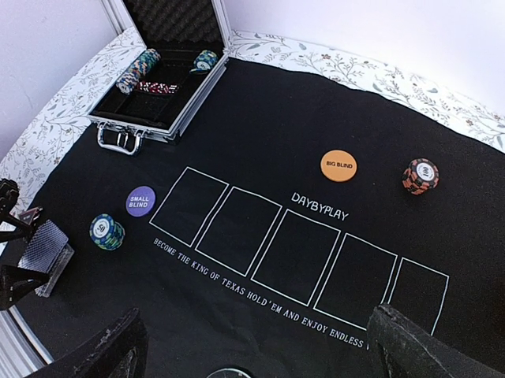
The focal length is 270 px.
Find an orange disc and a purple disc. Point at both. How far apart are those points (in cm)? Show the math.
Orange disc: pixel (339, 165), depth ≈ 34.2 cm
Purple disc: pixel (140, 200), depth ≈ 35.1 cm
Difference in the image plane ≈ 27.4 cm
Depth difference = 35.1 - 34.2 = 0.9 cm
Straight-line distance = √(difference in the image plane² + depth difference²) = √(27.4² + 0.9²) = 27.4 cm
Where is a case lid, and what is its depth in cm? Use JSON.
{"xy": [179, 21], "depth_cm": 41.9}
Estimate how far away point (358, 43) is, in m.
0.442
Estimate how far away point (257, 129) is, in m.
0.389
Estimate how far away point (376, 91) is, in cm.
40.8
